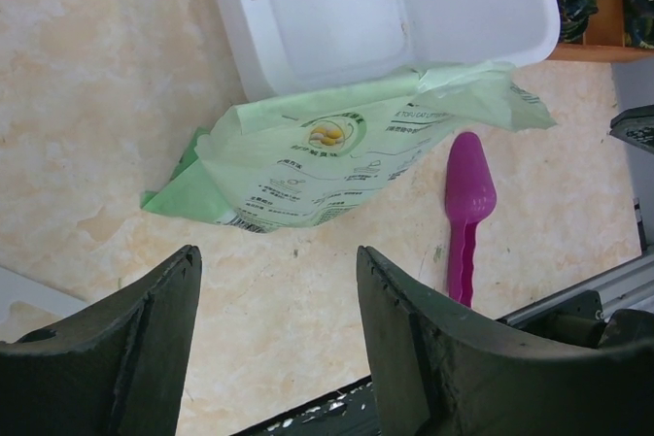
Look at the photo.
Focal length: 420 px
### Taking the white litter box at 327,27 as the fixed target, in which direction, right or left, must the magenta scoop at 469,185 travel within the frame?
left

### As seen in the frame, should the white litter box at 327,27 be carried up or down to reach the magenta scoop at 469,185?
down

